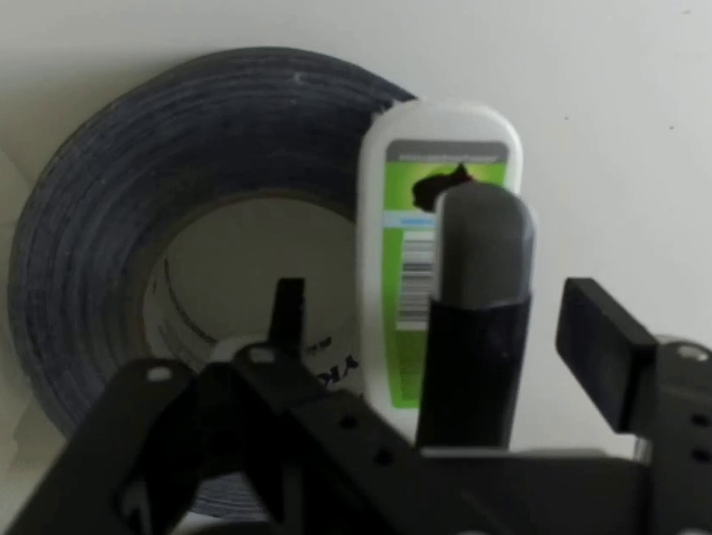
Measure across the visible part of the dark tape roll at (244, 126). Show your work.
Physical size: about 12.4 cm
Edge pixels: (11, 329), (354, 65)
Size in pixels = sqrt((354 - 11)^2 + (329 - 65)^2) = 433 px
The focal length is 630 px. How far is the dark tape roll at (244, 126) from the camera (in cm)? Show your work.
Distance = focal length * physical size / size in pixels = 630 * 12.4 / 433 = 18.0 cm
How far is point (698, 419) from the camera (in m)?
0.094
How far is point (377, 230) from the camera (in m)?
0.153
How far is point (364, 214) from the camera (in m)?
0.152
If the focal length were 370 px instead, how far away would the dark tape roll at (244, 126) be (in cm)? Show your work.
Distance = focal length * physical size / size in pixels = 370 * 12.4 / 433 = 10.6 cm
